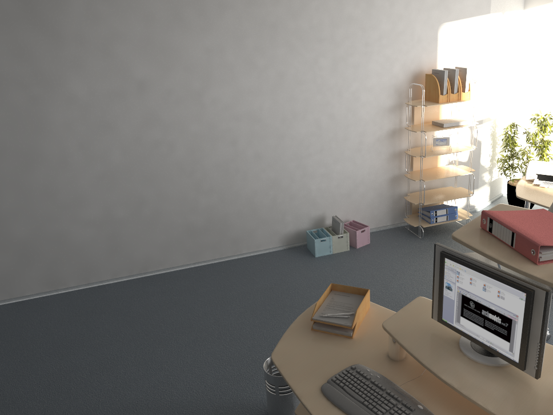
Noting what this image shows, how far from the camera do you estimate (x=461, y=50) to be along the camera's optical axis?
5160mm

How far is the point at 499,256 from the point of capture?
5.52 ft

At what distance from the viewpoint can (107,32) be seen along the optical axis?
13.8ft

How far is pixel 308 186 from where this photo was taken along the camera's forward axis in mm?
5165

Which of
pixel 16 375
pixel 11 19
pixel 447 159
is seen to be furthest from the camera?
pixel 447 159

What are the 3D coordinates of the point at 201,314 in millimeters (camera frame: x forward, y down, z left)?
(4233, 890, 627)

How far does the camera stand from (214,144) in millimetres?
4753

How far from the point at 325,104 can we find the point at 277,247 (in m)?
1.53

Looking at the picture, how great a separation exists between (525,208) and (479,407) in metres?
0.83

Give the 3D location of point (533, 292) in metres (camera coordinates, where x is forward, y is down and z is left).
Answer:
(1.80, 0.30, -0.92)

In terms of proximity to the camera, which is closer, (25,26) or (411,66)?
(25,26)

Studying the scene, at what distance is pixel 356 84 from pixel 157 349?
3.04 meters

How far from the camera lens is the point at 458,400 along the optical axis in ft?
6.87

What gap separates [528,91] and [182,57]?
3986 mm

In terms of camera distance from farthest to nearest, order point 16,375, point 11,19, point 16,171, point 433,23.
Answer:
point 433,23, point 16,171, point 11,19, point 16,375

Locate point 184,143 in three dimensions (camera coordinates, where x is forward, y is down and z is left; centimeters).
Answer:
(467, -59, 84)

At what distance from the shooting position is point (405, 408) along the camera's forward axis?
2.05 meters

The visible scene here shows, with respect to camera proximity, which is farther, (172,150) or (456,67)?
(456,67)

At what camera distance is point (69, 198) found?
14.9ft

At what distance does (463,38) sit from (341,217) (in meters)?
2.20

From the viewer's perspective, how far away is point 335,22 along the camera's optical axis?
470 cm

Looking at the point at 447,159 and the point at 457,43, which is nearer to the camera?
the point at 457,43

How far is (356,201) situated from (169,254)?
6.60ft
